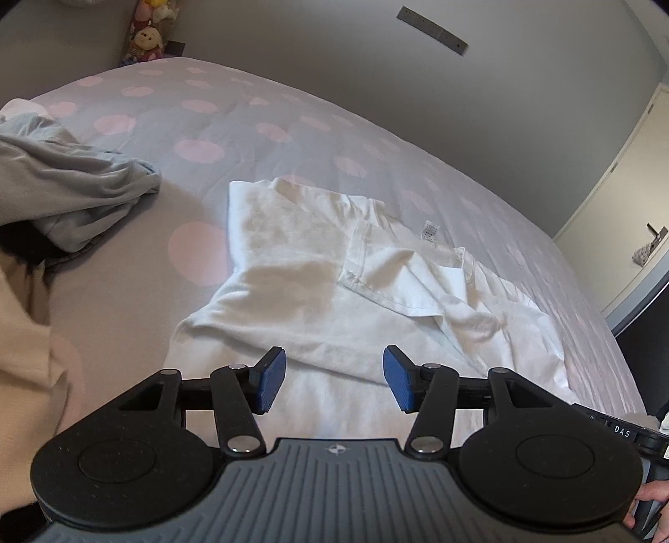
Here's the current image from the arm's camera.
I'm trying to figure out if the spot at pixel (x=78, y=202) or the spot at pixel (x=198, y=164) is closer to the camera. Which? Return JSON.

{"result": "spot at pixel (x=78, y=202)"}

Which has the larger depth value, the spot at pixel (x=490, y=275) or the spot at pixel (x=269, y=183)? Return JSON.

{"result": "spot at pixel (x=490, y=275)"}

Need depth of the spot at pixel (x=358, y=179) from the camera. (Unit: centimetres) Return JSON.

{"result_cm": 50.6}

Checking: how far is the spot at pixel (x=534, y=60) from my camera right now (centimetres)? Return JSON.

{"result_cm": 122.8}

